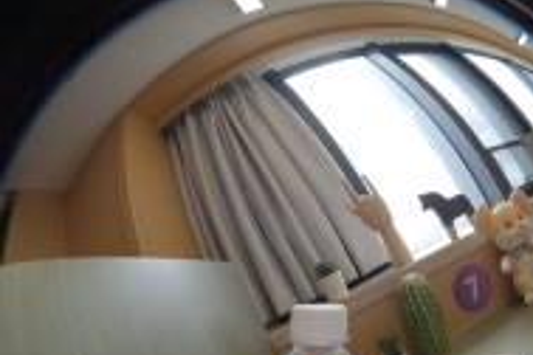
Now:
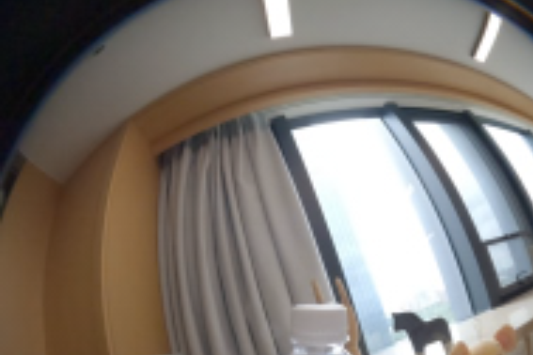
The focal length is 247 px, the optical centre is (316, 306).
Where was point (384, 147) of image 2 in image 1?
[376, 79]
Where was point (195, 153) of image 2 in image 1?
[199, 117]
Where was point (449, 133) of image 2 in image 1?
[433, 62]
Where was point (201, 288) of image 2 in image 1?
[237, 219]
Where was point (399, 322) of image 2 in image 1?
[425, 202]
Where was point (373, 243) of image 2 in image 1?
[386, 159]
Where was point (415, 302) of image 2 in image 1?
hidden
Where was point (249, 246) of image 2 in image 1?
[274, 174]
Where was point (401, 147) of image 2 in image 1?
[391, 78]
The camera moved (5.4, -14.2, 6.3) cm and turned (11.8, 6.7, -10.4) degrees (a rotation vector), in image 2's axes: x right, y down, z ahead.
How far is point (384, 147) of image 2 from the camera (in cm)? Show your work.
In image 1: (376, 79)
Lens distortion: too large to triangulate
Estimated depth: about 125.2 cm
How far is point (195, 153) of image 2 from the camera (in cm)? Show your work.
In image 1: (199, 117)
Lens distortion: too large to triangulate
Estimated depth: about 98.7 cm
